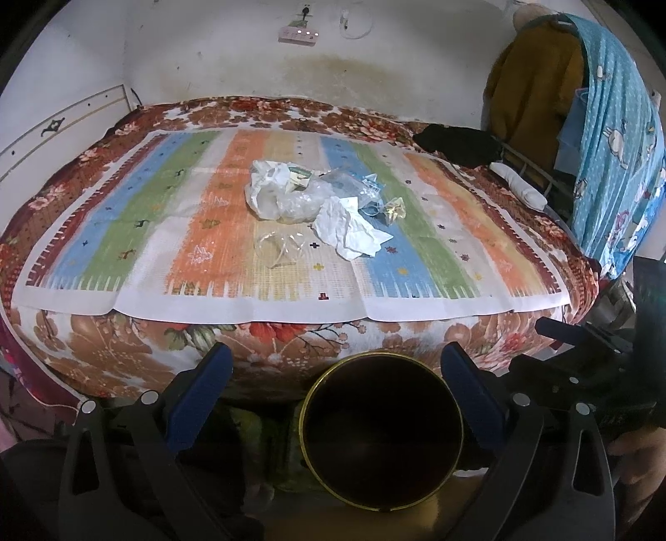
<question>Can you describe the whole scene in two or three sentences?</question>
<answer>A bed with a floral cover has a multicolored striped cloth spread over it, with crumpled clear plastic and white scraps near the middle. A dark, open round container sits in front of the bed between the black gripper jaws. Clothes and a light blue patterned fabric hang at the right, against a pale wall.</answer>
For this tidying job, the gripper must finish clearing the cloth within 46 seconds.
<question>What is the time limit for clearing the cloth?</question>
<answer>The time limit is 46 seconds.</answer>
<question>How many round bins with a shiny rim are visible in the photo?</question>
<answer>There is one round bin with a shiny rim.</answer>
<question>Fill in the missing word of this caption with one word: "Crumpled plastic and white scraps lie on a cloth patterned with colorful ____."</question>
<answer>Stripes</answer>
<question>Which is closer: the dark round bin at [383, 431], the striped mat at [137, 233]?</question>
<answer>striped mat</answer>
